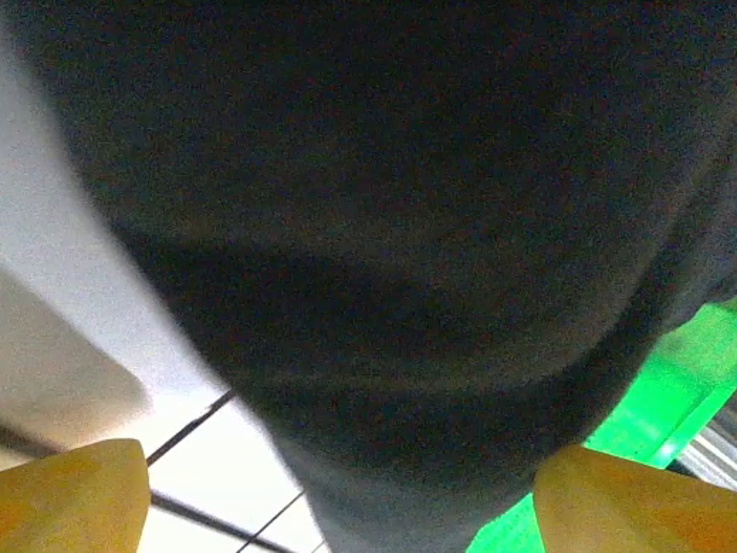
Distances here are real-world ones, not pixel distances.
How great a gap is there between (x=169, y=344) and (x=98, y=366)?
1.2 cm

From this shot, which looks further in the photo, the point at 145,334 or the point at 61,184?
the point at 145,334

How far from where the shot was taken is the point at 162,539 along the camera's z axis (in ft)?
0.457

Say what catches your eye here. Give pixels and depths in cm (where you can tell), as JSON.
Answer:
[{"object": "green basket", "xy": [683, 374], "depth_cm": 39.8}, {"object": "black t-shirt", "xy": [421, 175]}]

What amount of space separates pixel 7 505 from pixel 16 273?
30 mm

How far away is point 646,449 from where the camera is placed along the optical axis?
0.391 m

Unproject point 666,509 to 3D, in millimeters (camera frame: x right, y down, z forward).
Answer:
(37, 29, 73)

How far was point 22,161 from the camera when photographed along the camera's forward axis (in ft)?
0.177

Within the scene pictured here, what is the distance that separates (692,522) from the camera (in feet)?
0.245

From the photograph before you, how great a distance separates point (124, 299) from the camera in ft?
0.253

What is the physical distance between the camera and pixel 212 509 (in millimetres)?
149

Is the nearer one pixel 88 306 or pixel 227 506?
pixel 88 306

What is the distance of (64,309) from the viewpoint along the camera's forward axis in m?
0.070

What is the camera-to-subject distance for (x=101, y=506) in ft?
0.248

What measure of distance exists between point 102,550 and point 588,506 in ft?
0.221

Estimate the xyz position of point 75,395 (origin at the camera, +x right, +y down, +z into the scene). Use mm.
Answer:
(-44, 18, 82)

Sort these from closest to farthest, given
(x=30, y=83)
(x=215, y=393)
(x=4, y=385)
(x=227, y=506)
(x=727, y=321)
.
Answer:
(x=30, y=83), (x=4, y=385), (x=215, y=393), (x=227, y=506), (x=727, y=321)

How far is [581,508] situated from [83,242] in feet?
0.247
